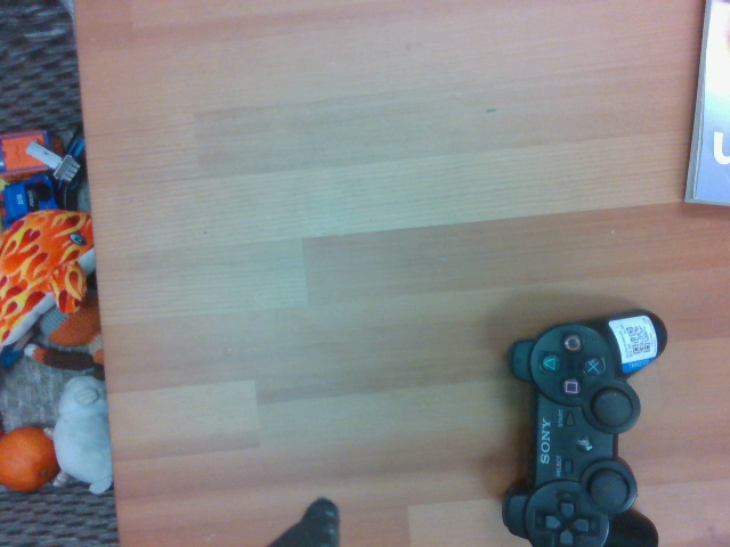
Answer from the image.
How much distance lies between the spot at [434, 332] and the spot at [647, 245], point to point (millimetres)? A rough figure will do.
approximately 135 mm

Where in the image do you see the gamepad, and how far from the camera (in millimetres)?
[583, 439], 365 mm

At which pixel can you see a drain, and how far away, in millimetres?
drain not found

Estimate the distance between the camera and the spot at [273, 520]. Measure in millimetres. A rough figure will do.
approximately 415 mm

